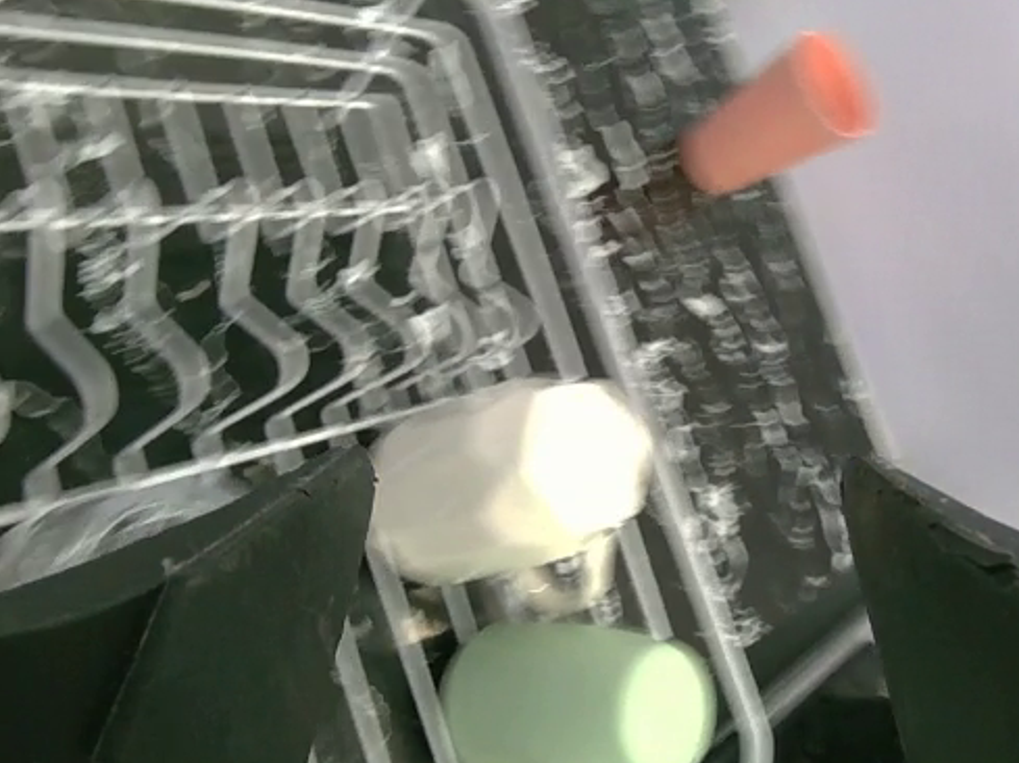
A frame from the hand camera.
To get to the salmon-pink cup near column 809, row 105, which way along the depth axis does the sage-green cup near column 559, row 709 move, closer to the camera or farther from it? farther
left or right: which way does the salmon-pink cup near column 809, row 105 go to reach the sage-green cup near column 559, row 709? left
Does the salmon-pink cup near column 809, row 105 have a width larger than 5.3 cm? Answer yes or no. Yes.
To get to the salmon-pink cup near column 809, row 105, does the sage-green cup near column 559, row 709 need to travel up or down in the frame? up
